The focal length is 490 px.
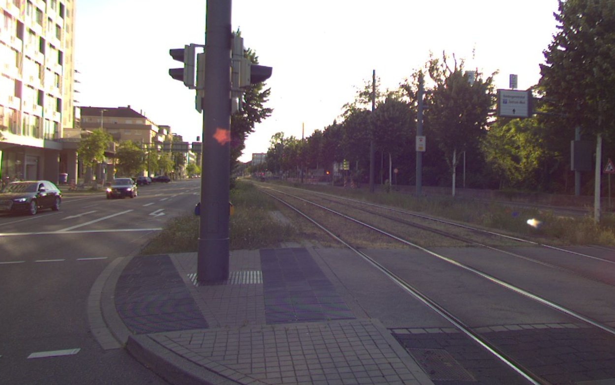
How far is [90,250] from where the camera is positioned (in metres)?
10.2

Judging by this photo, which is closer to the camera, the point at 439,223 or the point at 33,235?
the point at 33,235

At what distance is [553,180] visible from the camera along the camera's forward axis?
39.4m

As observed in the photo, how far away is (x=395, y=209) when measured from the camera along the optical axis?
24255 millimetres

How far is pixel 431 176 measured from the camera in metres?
56.6

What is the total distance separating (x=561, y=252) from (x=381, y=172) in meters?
64.1

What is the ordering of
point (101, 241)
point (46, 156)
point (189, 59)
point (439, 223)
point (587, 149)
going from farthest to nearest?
1. point (46, 156)
2. point (587, 149)
3. point (439, 223)
4. point (101, 241)
5. point (189, 59)

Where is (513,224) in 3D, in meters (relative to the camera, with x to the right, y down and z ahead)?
(6.30, 0.95, 14.76)

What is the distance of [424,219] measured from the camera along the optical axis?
59.0 ft

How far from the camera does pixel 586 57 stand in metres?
15.0

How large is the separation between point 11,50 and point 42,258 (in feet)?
152

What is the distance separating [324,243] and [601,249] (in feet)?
19.7

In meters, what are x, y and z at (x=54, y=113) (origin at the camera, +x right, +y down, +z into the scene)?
(-29.69, -9.07, 58.70)

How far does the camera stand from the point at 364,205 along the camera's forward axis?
88.6 feet

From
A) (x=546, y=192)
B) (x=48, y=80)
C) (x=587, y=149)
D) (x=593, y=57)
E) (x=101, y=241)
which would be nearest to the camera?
(x=101, y=241)

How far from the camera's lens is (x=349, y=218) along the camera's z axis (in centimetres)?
1829

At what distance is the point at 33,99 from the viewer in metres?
52.9

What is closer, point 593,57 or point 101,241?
point 101,241

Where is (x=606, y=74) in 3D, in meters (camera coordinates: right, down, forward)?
(8.40, -3.21, 13.18)

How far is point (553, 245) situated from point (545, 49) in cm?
724

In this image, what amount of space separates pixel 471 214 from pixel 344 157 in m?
24.5

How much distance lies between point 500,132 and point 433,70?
11.0 metres

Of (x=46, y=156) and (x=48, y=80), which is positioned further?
(x=46, y=156)
